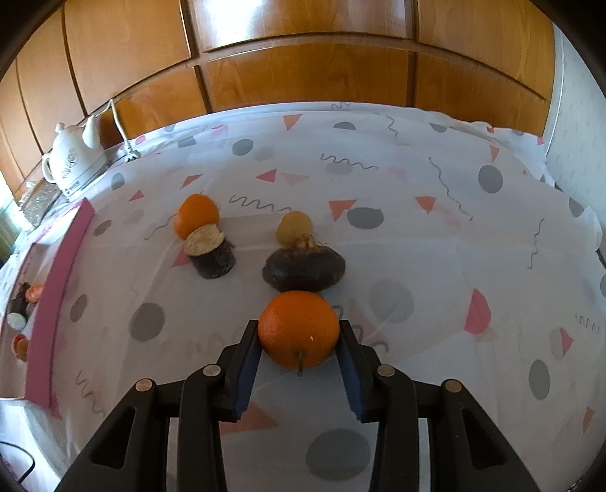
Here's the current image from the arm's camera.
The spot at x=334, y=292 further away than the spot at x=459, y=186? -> no
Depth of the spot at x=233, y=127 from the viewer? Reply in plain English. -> 27.5 centimetres or so.
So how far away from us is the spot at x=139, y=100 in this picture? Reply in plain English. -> Estimated at 32.3 centimetres.
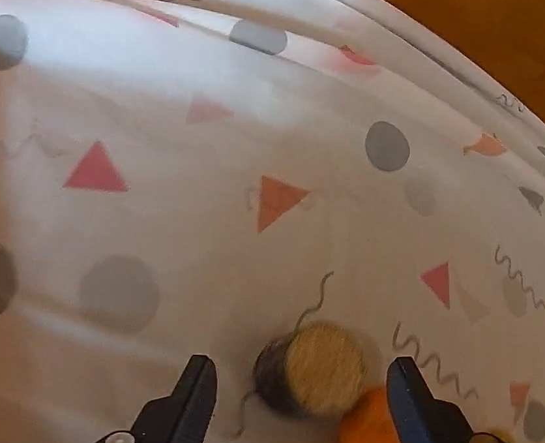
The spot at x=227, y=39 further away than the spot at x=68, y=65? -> yes
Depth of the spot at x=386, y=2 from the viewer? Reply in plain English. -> 27.8 centimetres or so.
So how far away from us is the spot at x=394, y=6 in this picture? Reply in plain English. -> Estimated at 28.0 centimetres.
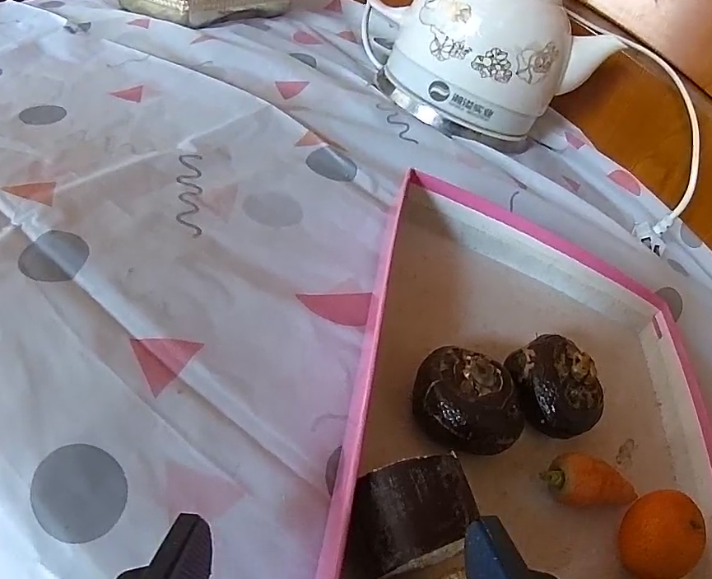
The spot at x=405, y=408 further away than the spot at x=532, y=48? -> no
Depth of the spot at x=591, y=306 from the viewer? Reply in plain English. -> 28.7 centimetres or so.
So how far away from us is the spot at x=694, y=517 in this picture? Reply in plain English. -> Estimated at 14.9 centimetres.
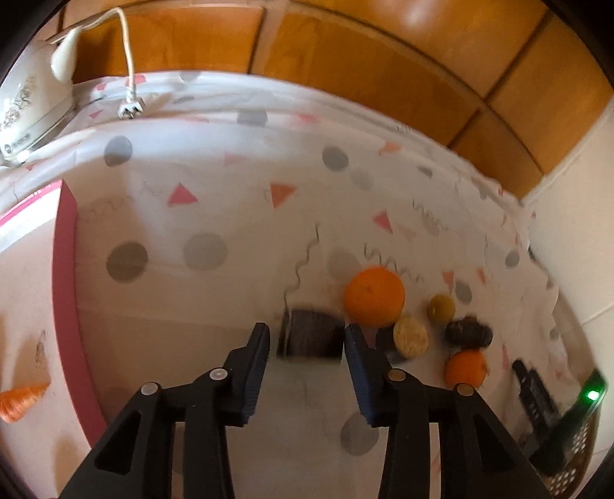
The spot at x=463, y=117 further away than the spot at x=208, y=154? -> yes
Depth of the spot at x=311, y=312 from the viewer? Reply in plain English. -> 12.8 centimetres or so.
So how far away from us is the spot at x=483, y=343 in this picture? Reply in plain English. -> Estimated at 14.5 centimetres.
